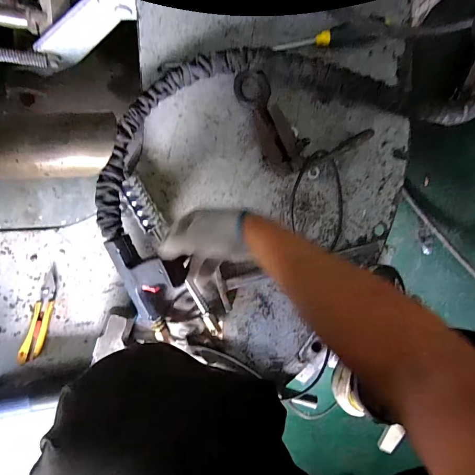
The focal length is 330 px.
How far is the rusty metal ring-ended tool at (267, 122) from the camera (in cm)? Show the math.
Opposite edges: (235, 75), (298, 169)
True span across the view ≈ 20.3 cm
Span in pixels = √((298 - 235)² + (169 - 75)²) = 113 px
Depth = focal length · true span / span in pixels = 330 · 20.3 / 113 = 59.3 cm
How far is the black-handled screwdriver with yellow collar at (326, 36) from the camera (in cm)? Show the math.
Opposite edges: (276, 45), (376, 41)
True span across the view ≈ 17.8 cm
Span in pixels = √((376 - 276)² + (45 - 41)²) = 100 px
Depth = focal length · true span / span in pixels = 330 · 17.8 / 100 = 58.7 cm
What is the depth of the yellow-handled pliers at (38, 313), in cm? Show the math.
Opposite edges: (56, 266), (22, 364)
True span across the view ≈ 19.7 cm
Span in pixels = √((56 - 22)² + (364 - 266)²) = 104 px
Depth = focal length · true span / span in pixels = 330 · 19.7 / 104 = 62.5 cm
